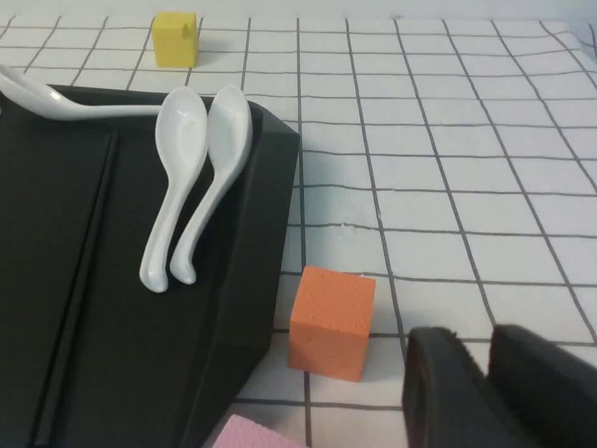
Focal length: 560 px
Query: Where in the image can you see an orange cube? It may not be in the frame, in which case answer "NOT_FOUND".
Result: [330, 320]
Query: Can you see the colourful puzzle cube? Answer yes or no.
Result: No.
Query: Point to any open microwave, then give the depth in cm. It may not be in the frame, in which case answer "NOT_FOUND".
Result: NOT_FOUND
